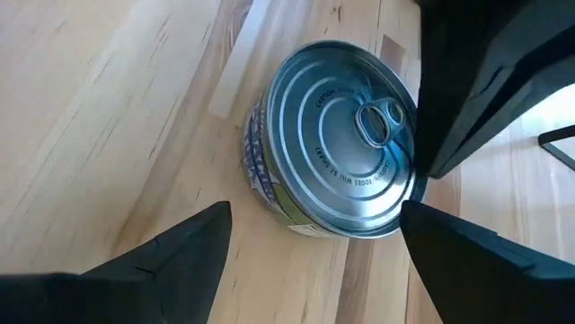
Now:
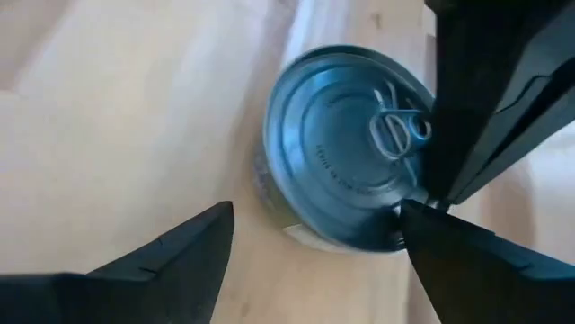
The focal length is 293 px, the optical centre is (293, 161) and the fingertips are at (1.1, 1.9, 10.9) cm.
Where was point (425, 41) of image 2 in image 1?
[382, 41]
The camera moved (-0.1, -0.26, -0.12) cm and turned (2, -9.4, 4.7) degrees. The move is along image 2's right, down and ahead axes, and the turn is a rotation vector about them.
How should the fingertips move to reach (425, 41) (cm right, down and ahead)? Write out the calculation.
Same point in image 1: (382, 41)
Lens distortion: small
Corrected for the turn = (382, 41) rotated by (-2, 9.4, -4.7) degrees = (425, 36)
Disparity in y = 36 - 41 = -5 px, too small to triangulate
Depth ~ 19.3 cm
Right of the camera = (x - centre x) * depth / focal length = (425 - 293) * 19.3 / 293 = 8.7 cm
Down from the camera = (y - centre y) * depth / focal length = (41 - 161) * 19.3 / 293 = -7.9 cm
Offset = (right, down, depth) - fingertips = (8.7, -7.9, 19.3) - (1.1, 1.9, 10.9) = (7.6, -9.8, 8.4) cm
Between the fingers? no
